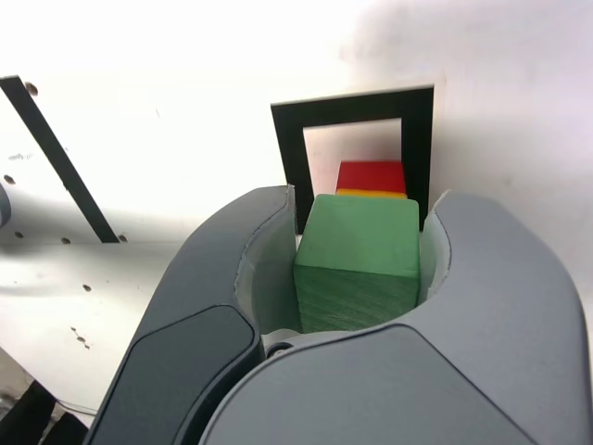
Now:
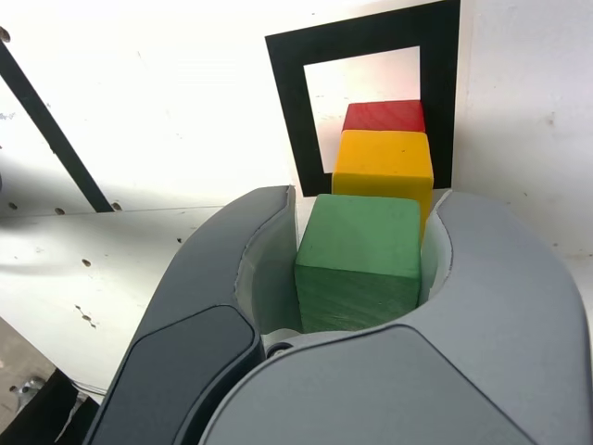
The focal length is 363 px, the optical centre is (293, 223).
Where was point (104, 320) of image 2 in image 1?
[98, 341]
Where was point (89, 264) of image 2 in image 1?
[89, 289]
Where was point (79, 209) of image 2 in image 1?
[85, 240]
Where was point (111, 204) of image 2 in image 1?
[117, 236]
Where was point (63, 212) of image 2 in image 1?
[69, 242]
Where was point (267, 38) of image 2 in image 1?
[272, 107]
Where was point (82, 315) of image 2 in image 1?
[77, 337]
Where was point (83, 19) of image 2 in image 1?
[108, 81]
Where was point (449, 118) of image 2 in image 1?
[425, 178]
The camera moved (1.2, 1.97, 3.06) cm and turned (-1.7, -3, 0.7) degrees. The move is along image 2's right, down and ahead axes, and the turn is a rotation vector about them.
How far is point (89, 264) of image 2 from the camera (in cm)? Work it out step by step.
In image 1: (89, 289)
Lens distortion: small
With the camera's turn undone = (89, 289) rotated by (1.7, 3, -0.7) degrees = (115, 279)
Shift in x = 115 - 89 = 26 px
Pixels from centre = 115 - 293 = -178 px
Depth = (focal length * move right - pixels from centre * move ahead) / shift = (363 * 1.2 - (-178) * 3.06) / 26 = (435.6 - (-544.68)) / 26 = 980.28 / 26 = 37.7 cm
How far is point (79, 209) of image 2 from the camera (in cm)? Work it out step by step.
In image 1: (85, 240)
Lens distortion: small
With the camera's turn undone = (85, 240) rotated by (1.7, 3, -0.7) degrees = (110, 231)
Shift in x = 110 - 79 = 31 px
Pixels from centre = 110 - 293 = -183 px
Depth = (focal length * move right - pixels from centre * move ahead) / shift = (363 * 1.2 - (-183) * 3.06) / 31 = (435.6 - (-559.98)) / 31 = 995.58 / 31 = 32.1 cm
